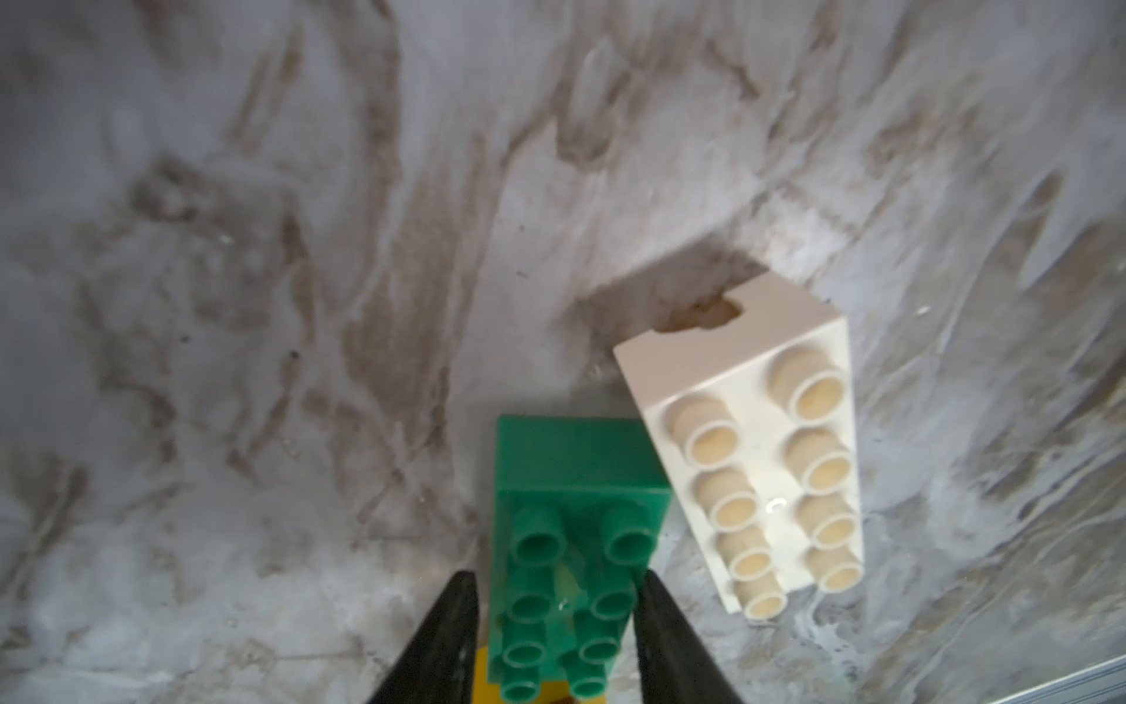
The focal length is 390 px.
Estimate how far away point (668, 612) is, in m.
0.077
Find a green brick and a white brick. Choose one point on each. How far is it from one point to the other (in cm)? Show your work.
Green brick: pixel (567, 488), depth ≈ 6.9 cm
White brick: pixel (760, 464), depth ≈ 6.8 cm
Offset in the image plane ≈ 3.4 cm
Depth offset = 6.9 - 6.8 = 0.1 cm
Distance = √(offset in the image plane² + depth offset²) = √(3.4² + 0.1²) = 3.4 cm
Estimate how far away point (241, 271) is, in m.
0.063
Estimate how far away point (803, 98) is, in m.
0.059
